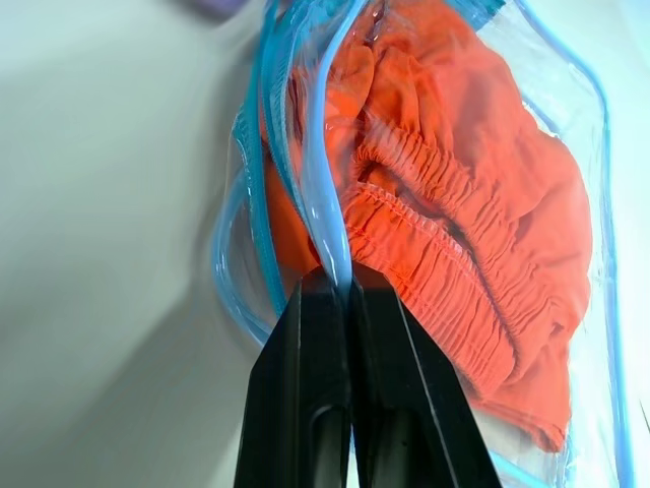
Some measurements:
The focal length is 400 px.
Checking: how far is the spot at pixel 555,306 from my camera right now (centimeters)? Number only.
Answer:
15
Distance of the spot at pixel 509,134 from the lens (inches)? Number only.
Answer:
7
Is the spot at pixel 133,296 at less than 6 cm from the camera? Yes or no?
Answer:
no
